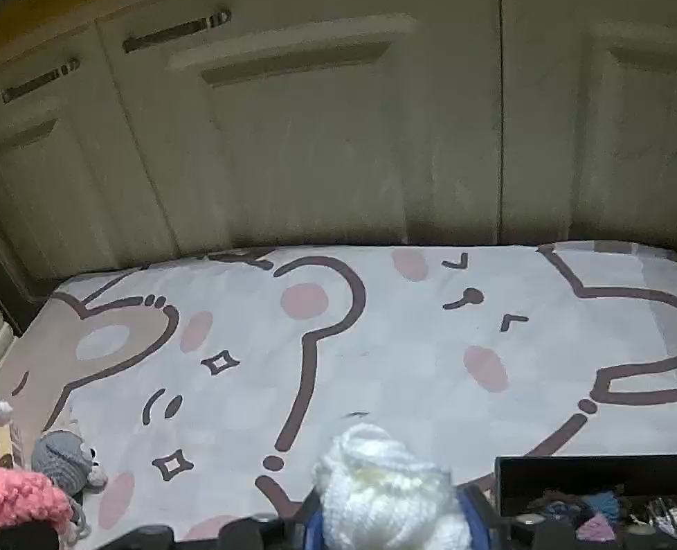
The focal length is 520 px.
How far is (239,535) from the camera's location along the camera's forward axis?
0.085 meters

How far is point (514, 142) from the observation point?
0.424 m

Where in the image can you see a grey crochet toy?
(62,458)

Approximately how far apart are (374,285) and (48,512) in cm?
33.3

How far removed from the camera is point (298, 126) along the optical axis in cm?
45.1

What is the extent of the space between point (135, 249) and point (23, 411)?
0.223 metres

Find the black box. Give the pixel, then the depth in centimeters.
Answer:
(654,469), 22.5 centimeters

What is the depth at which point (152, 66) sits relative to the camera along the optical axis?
426mm

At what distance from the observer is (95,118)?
0.466 meters

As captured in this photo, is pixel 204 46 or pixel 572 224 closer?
pixel 204 46

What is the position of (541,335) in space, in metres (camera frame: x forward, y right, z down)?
(0.382, 0.160, 0.045)

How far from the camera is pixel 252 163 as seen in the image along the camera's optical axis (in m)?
0.482

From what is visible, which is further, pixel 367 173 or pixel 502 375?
pixel 367 173

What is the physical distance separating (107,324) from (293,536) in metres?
0.464

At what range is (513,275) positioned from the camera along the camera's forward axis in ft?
1.430

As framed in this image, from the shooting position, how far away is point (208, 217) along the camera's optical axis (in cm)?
53.0

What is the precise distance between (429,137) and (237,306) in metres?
0.228

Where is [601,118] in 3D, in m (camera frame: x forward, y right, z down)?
(0.389, 0.218, -0.144)

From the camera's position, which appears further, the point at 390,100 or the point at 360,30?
the point at 390,100
